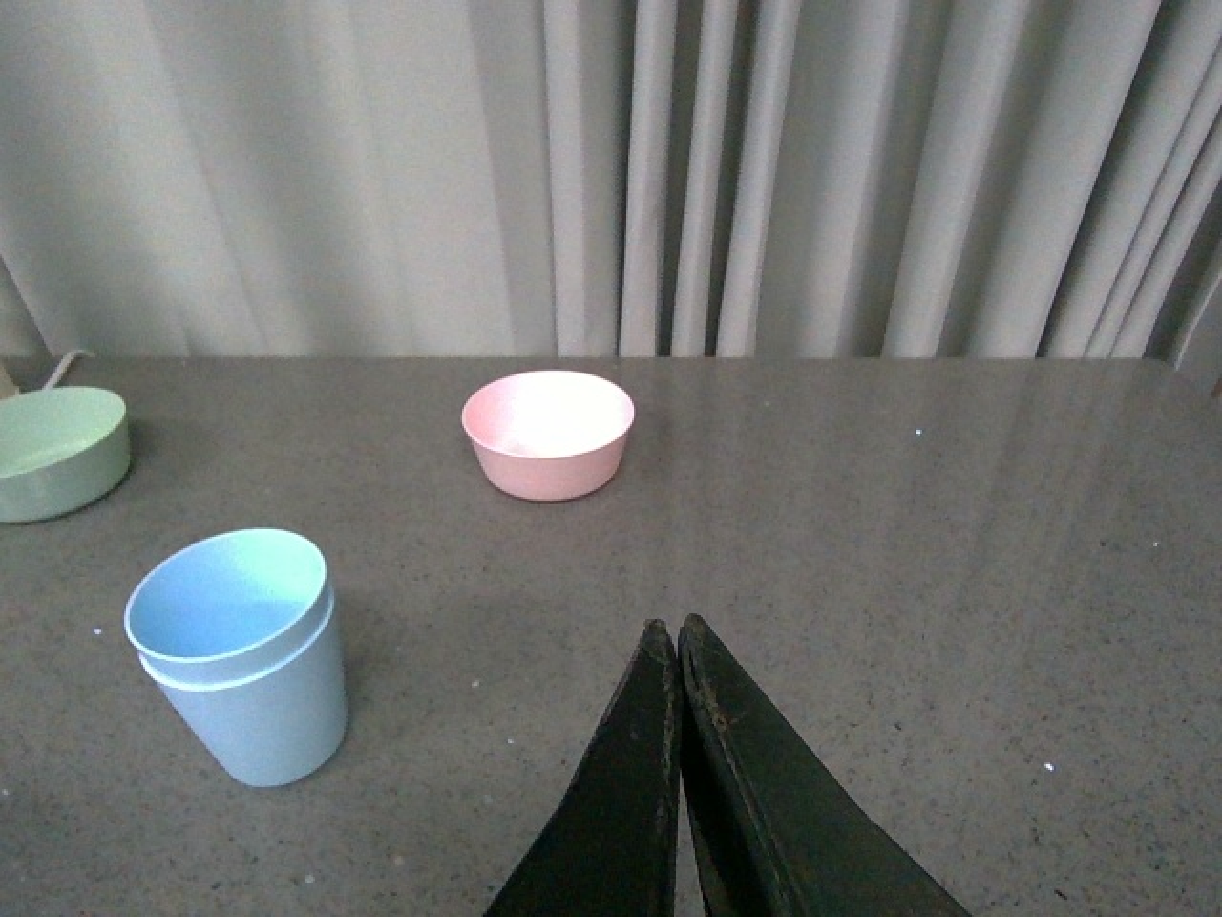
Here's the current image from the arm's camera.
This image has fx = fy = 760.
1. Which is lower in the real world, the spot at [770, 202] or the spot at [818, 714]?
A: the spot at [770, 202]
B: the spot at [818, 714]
B
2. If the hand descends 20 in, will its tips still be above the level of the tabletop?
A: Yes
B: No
B
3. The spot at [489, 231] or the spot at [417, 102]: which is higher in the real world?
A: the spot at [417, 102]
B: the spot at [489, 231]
A
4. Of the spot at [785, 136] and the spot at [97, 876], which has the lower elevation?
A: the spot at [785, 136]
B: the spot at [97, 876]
B
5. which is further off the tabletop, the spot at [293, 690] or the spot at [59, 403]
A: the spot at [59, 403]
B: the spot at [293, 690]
B
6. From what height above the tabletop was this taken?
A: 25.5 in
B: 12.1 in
B
